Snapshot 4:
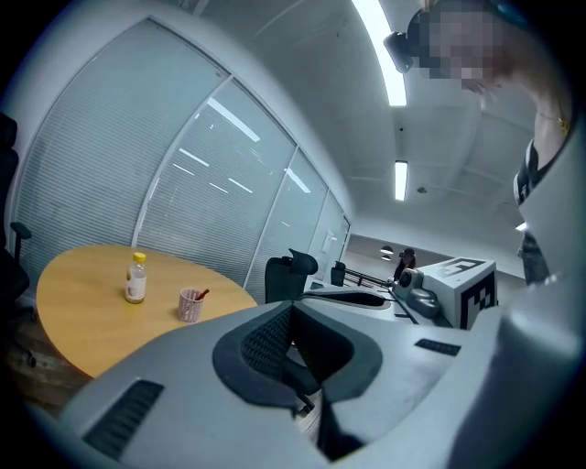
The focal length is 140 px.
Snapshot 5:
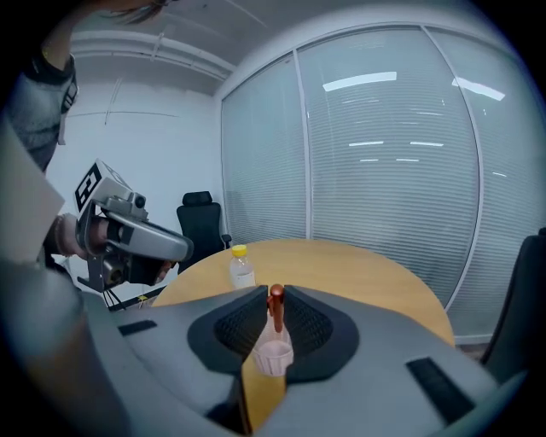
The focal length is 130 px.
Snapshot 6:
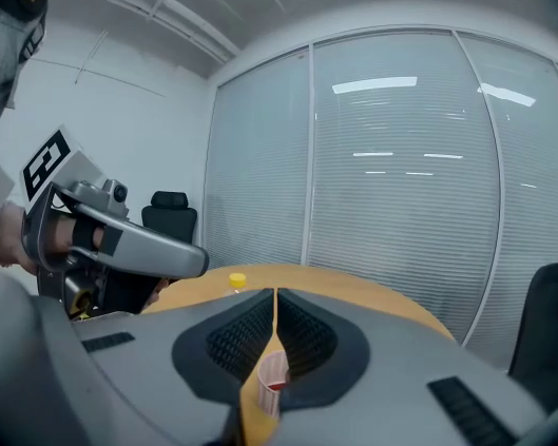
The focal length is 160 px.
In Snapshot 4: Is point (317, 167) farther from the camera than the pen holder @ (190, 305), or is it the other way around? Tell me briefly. Point (317, 167).
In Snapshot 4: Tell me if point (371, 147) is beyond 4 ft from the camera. Yes.
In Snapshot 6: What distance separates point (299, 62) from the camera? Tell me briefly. 2.9 ft or so.
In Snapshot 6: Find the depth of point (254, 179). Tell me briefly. It's 3.8 ft away.
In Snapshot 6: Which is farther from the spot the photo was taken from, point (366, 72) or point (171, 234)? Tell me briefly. The farther one is point (171, 234).
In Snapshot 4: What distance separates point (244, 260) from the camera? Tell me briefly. Roughly 4.7 ft.
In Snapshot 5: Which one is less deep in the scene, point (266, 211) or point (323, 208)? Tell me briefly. Point (323, 208), it seems.
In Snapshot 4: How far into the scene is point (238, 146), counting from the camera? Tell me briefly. 3.6 ft or so.
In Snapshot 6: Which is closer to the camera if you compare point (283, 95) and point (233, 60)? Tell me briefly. Point (283, 95), I think.
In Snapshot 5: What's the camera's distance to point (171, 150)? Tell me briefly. Approximately 3.9 ft.
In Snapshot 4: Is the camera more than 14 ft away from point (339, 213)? No.
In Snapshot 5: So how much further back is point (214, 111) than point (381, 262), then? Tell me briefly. Point (214, 111) sits 3.0 ft further back.
